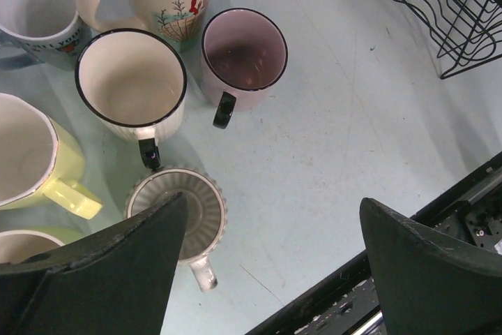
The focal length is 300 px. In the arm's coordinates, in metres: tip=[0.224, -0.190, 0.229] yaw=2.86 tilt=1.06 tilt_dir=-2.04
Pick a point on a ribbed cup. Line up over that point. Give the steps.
Ribbed cup: at (205, 209)
Where the gripper would land: (227, 209)
Gap right in the picture: about -0.020 m
Gap up in the picture: about 0.000 m
Picture right, in the arm's axes = (cos(yaw), sin(yaw)) = (cos(2.86), sin(2.86)) = (-0.961, 0.278)
Picture up, in the arm's axes = (-sin(yaw), cos(yaw)) = (-0.278, -0.961)
Move = gap right * picture right + gap up * picture up = -0.020 * (-0.961, 0.278) + 0.000 * (-0.278, -0.961) = (0.019, -0.006) m
Target = tip + move = (0.224, -0.190) + (0.019, -0.006) = (0.243, -0.196) m
Distance to move = sqrt(0.019^2 + (-0.006)^2) = 0.01992 m
Already lined up (within 0.02 m)? 0.01992 < 0.02, so yes
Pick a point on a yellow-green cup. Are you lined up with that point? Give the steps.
Yellow-green cup: at (14, 150)
Where the gripper would land: (227, 209)
Gap right in the picture: about -0.198 m
Gap up in the picture: about 0.057 m
Picture right, in the arm's axes = (cos(yaw), sin(yaw)) = (cos(2.86), sin(2.86)) = (-0.961, 0.278)
Picture up, in the arm's axes = (-sin(yaw), cos(yaw)) = (-0.278, -0.961)
Move = gap right * picture right + gap up * picture up = -0.198 * (-0.961, 0.278) + 0.057 * (-0.278, -0.961) = (0.174, -0.110) m
Target = tip + move = (0.224, -0.190) + (0.174, -0.110) = (0.398, -0.300) m
Distance to move = sqrt(0.174^2 + (-0.110)^2) = 0.206 m
Lined up (within 0.02 m)? 0.206 >= 0.02, so no
